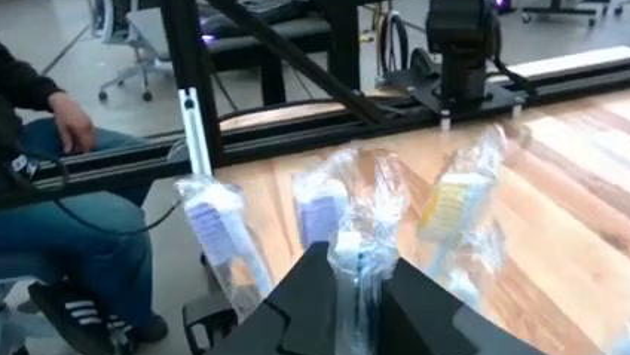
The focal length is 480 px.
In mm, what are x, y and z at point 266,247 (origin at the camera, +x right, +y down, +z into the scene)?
(-46, 66, 455)

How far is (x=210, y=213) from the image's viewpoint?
6.15 inches

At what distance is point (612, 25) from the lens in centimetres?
413.5

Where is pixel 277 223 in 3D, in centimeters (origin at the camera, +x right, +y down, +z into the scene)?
(-3.9, 4.7, 48.9)

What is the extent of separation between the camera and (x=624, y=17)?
4323 millimetres

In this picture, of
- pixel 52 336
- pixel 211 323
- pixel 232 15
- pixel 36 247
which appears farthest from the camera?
pixel 52 336

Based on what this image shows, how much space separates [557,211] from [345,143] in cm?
26.9

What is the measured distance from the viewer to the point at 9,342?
1300 millimetres

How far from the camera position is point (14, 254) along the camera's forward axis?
1.013 m

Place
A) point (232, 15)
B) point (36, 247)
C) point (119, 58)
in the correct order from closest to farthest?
point (232, 15) < point (36, 247) < point (119, 58)

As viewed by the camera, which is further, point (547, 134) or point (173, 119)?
point (173, 119)

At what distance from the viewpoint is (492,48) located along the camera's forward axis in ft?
2.080

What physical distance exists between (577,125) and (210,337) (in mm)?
525

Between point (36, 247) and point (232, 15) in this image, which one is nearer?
point (232, 15)

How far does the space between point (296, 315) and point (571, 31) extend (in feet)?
15.440

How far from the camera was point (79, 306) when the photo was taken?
49.53 inches

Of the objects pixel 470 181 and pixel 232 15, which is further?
pixel 232 15

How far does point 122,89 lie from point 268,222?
3.514 m

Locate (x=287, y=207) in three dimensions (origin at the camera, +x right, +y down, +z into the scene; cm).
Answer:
(-3.0, 3.2, 51.5)

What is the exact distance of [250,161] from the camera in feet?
2.014

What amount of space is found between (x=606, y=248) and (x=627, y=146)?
0.703 feet

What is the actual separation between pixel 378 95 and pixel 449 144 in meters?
0.200

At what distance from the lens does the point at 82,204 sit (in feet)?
3.215
